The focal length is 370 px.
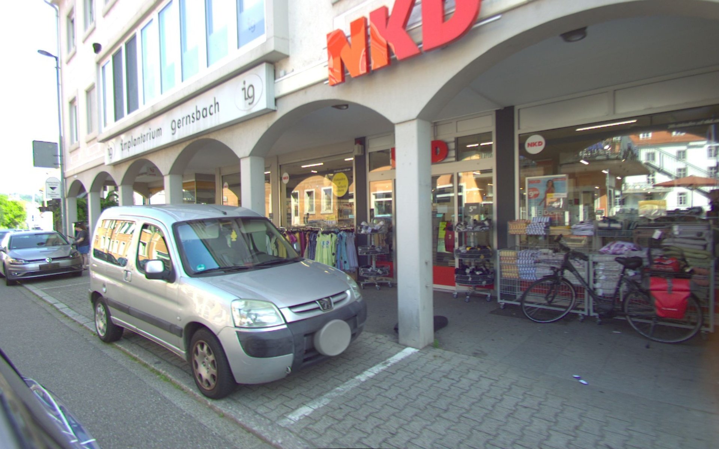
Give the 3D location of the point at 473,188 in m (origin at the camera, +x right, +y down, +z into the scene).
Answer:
(6.75, -1.89, 21.06)

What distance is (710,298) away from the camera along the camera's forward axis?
3.82 metres

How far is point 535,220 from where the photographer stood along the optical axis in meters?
6.00

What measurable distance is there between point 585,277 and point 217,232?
4.37 meters

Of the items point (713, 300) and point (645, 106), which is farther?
point (645, 106)

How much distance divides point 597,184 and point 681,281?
2146mm

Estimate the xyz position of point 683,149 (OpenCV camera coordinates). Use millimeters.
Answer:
(7896, -1716, 8952)

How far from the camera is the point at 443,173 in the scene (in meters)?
7.29

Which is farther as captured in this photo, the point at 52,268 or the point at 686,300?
the point at 52,268

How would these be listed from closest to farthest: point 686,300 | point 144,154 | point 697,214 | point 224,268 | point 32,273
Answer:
point 686,300, point 224,268, point 697,214, point 144,154, point 32,273

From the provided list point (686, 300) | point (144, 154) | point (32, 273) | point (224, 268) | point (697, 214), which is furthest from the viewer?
point (32, 273)

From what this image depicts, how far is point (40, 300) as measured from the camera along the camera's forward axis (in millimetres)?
8203

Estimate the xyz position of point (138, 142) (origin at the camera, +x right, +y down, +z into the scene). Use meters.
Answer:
(-5.21, -1.90, 9.03)

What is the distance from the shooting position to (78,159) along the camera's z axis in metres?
13.6

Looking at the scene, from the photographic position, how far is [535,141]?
19.9 ft

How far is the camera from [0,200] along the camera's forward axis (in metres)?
75.7

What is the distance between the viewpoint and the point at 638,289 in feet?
13.6

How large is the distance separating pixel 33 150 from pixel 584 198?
59.1ft

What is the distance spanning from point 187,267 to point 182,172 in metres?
4.66

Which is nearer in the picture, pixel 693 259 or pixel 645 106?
pixel 693 259

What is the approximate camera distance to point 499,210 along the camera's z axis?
21.3ft

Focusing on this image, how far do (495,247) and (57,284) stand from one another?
11.3m

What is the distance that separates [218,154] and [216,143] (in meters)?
1.37
